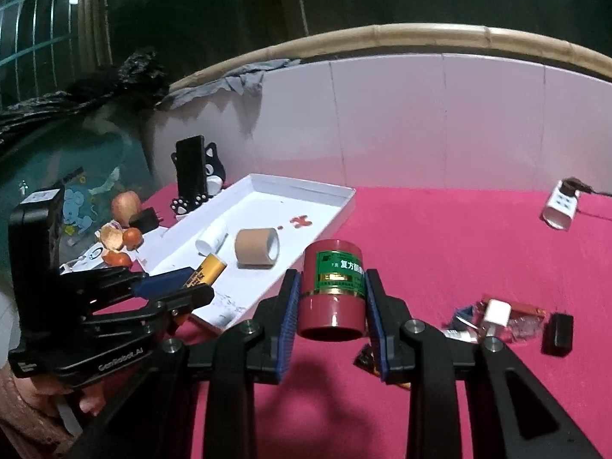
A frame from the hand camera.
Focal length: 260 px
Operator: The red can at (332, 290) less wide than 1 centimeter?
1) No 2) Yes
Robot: 1) No
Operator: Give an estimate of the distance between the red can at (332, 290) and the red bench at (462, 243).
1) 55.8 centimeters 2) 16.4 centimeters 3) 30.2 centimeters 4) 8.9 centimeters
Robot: 3) 30.2 centimeters
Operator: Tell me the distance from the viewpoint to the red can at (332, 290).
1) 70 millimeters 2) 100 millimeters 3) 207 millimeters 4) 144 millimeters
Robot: 2) 100 millimeters
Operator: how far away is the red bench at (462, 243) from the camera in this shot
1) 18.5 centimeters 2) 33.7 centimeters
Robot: 2) 33.7 centimeters
